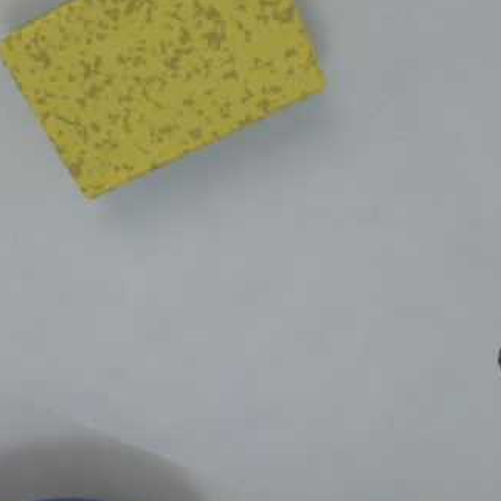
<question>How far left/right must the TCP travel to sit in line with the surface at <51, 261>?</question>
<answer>6.5cm left</answer>
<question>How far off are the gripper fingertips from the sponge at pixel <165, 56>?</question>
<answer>about 21.8cm</answer>
